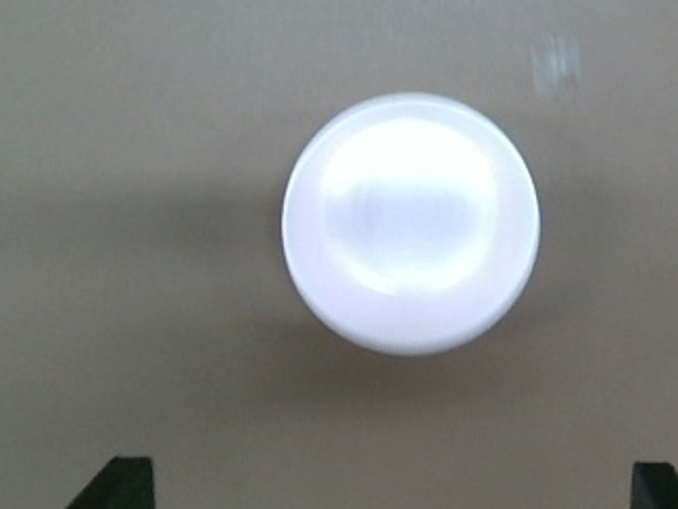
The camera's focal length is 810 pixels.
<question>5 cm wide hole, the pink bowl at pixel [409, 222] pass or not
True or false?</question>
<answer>false</answer>
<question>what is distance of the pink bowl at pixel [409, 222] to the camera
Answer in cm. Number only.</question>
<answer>41.9</answer>
